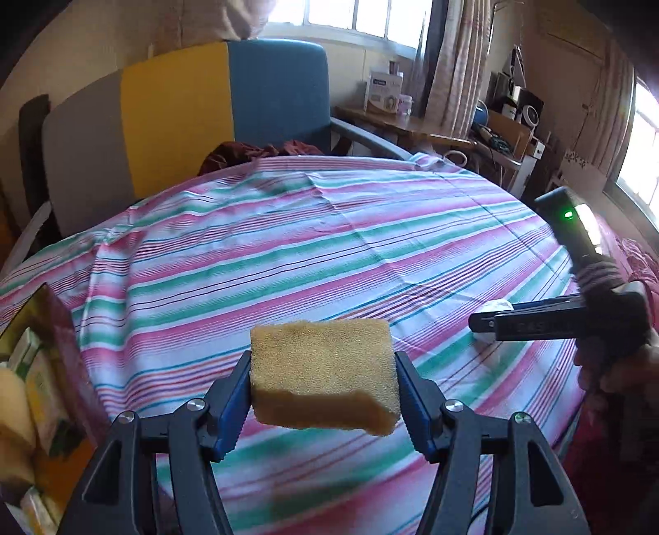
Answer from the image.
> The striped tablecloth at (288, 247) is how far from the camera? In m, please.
About 0.289 metres.
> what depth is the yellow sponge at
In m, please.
About 0.099 metres.
